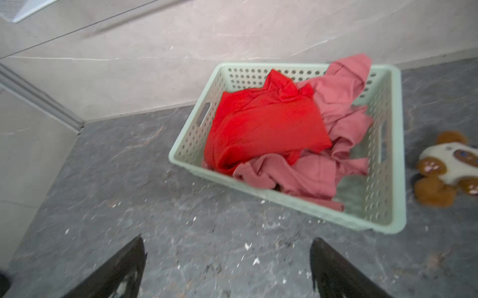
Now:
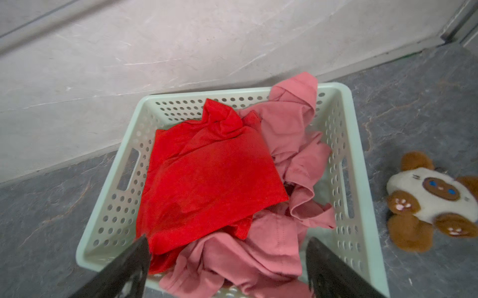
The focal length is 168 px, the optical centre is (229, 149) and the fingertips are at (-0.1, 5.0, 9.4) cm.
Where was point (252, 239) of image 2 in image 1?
[298, 168]
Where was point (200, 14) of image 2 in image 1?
[284, 1]
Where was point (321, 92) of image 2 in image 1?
[373, 72]
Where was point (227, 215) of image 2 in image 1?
[282, 145]
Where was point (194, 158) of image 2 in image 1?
[255, 111]
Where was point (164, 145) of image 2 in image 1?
[228, 103]
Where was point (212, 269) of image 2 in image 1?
[269, 174]
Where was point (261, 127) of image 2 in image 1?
[314, 97]
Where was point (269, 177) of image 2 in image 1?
[317, 127]
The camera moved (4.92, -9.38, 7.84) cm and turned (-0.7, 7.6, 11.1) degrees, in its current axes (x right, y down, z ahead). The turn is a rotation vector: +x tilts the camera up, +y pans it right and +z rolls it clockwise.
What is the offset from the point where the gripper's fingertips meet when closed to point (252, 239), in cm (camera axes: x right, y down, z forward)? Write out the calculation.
Match in image 1: (298, 168)
Lens distortion: small
Without the rotation = (298, 168) rotated by (0.7, -7.6, -11.1) degrees = (275, 154)
Disparity in y = 154 - 239 = -85 px
Pixels from centre = 154 - 149 = 5 px
Depth = (focal length × move down - pixels from centre × move ahead) / disparity = (168 × (-9.38) - 5 × 7.84) / (-85) = (-1575.84 - 39.2) / (-85) = -1615.04 / (-85) = 19.0 cm
Right of the camera ≈ 2.6 cm
Down from the camera ≈ 9.5 cm
From the fingertips = (right, down, depth) - fingertips = (2.6, 9.5, 19.0) - (-0.1, 5.0, 9.4) = (2.7, 4.5, 9.6) cm
Between the fingers? no
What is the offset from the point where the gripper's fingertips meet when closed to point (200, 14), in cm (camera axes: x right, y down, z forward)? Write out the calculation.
Match in image 1: (284, 1)
Lens distortion: small, but non-square pixels can throw off triangulation
Depth by eye ≈ 22.9 cm
Right of the camera ≈ -4.0 cm
Down from the camera ≈ -17.3 cm
From the fingertips = (right, down, depth) - fingertips = (-4.0, -17.3, 22.9) - (-0.1, 5.0, 9.4) = (-3.9, -22.3, 13.5) cm
Between the fingers? no
